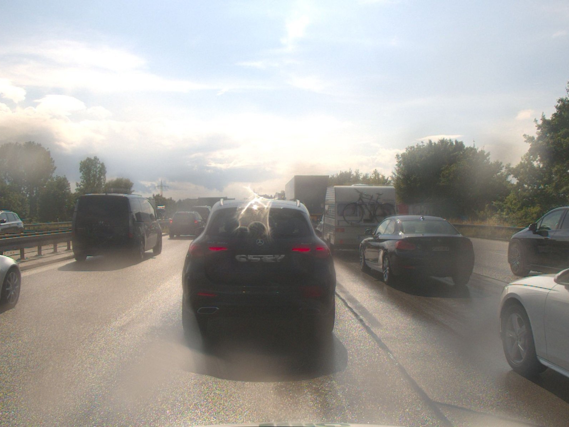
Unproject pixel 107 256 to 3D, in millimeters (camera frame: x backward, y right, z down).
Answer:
(-16348, -5068, 1178)

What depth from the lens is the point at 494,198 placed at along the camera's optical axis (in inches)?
1976

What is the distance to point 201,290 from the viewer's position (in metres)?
6.30

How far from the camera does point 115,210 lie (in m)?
16.3

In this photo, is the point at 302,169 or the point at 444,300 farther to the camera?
the point at 302,169

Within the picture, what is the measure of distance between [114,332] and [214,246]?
187cm

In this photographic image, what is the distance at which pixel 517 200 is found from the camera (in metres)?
41.9

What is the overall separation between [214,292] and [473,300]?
22.9 feet

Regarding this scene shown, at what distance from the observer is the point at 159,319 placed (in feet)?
26.6

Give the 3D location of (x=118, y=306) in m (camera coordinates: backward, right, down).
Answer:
(-9.04, -2.62, 1.40)

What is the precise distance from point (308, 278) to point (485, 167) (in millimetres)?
48597

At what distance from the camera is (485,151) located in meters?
51.5

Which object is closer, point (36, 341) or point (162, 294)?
point (36, 341)

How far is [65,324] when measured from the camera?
7.69 metres

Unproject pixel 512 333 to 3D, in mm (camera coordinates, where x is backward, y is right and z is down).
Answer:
(-5900, 2323, 1165)

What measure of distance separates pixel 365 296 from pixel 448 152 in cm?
5071

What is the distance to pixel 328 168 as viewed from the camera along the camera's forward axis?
4203 cm

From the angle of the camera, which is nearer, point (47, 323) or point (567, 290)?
point (567, 290)

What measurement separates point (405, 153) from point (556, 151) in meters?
30.7

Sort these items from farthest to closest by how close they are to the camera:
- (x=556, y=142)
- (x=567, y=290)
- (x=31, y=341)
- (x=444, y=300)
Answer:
(x=556, y=142) → (x=444, y=300) → (x=31, y=341) → (x=567, y=290)

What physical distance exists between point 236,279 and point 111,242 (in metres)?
10.8

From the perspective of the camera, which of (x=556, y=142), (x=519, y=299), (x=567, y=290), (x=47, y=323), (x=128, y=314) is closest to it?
(x=567, y=290)

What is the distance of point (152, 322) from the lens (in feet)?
25.7
